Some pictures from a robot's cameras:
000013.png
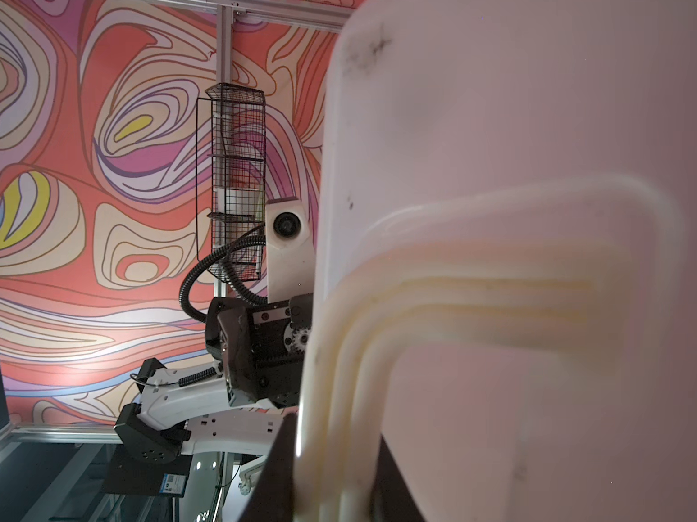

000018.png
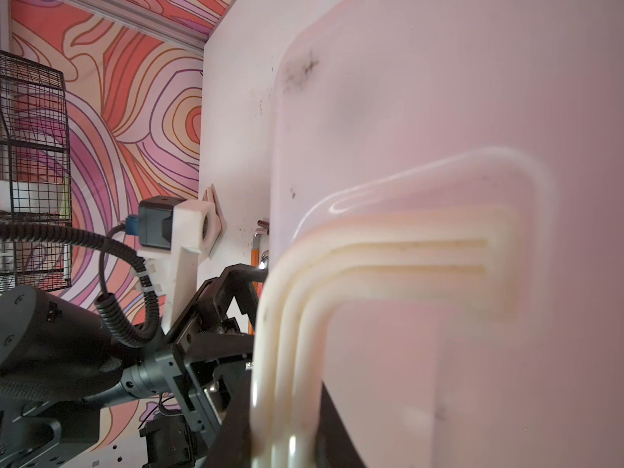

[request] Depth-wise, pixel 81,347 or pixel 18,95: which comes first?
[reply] pixel 81,347
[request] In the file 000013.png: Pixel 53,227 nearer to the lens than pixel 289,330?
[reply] no
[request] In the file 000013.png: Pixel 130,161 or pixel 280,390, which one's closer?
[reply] pixel 280,390
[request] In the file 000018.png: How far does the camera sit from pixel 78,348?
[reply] approximately 15 cm
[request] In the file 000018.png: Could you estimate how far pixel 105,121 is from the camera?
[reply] approximately 54 cm
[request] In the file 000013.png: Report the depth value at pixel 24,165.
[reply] approximately 64 cm
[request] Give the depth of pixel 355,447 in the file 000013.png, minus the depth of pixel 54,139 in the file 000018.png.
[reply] -39 cm
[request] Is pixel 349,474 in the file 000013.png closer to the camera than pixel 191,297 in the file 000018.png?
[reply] yes
